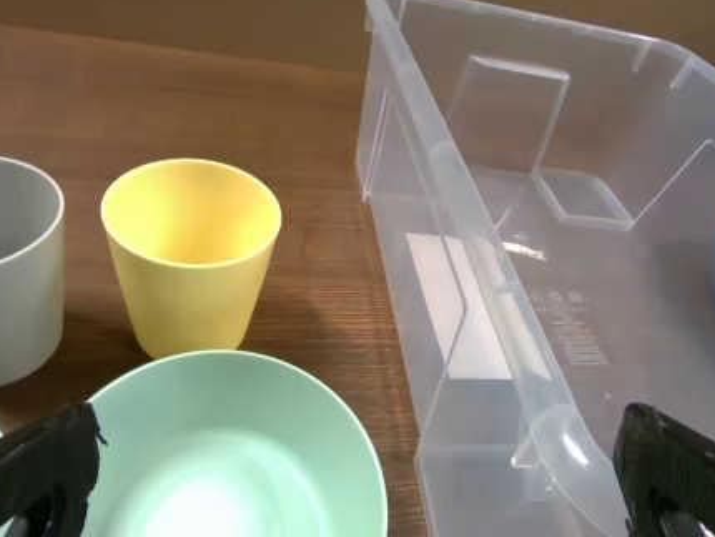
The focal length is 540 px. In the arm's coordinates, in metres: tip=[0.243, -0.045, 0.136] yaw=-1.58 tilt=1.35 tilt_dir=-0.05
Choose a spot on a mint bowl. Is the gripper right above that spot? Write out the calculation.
Mint bowl: at (235, 454)
Spot straight below the gripper: below the image
Offset right in the image ≈ -0.025 m
Offset up in the image ≈ 0.075 m
Image right, in the arm's axes = (cos(yaw), sin(yaw)) = (cos(-1.58), sin(-1.58)) = (-0.009, -1.000)
Image up, in the arm's axes = (-sin(yaw), cos(yaw)) = (1.000, -0.009)
Move = offset right × image right + offset up × image up = -0.025 × (-0.009, -1.000) + 0.075 × (1.000, -0.009) = (0.075, 0.024) m
Goal = tip + move = (0.243, -0.045) + (0.075, 0.024) = (0.318, -0.021) m
Distance to move = √(0.075² + 0.024²) = 0.079 m
Lined up (within 0.02 m)? 0.079 ≥ 0.02, so no
